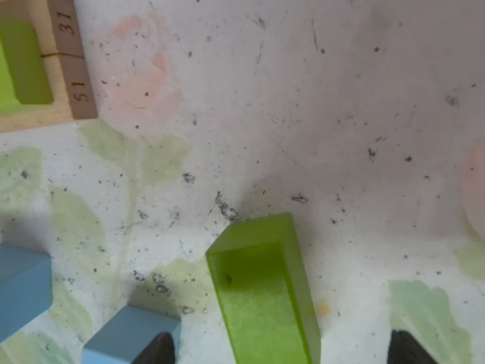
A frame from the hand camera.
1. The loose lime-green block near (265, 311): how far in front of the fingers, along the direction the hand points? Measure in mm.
19 millimetres in the pointing direction.
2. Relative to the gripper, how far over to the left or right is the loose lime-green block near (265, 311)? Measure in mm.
Approximately 5 millimetres left.
